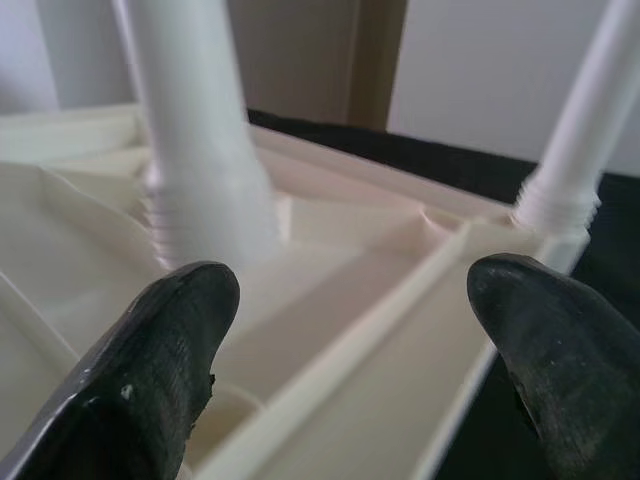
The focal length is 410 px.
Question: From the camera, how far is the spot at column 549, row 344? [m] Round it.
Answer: It's 0.07 m away.

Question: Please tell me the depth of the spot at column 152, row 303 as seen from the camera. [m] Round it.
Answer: About 0.07 m.

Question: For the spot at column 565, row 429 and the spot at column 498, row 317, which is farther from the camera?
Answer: I'd go with the spot at column 498, row 317.

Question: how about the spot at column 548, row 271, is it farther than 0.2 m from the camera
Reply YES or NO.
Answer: NO.

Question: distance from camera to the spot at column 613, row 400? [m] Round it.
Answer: Approximately 0.06 m.

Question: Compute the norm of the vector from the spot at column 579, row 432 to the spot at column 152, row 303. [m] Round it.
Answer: 0.08 m

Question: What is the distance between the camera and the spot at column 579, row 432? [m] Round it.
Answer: Maybe 0.07 m.

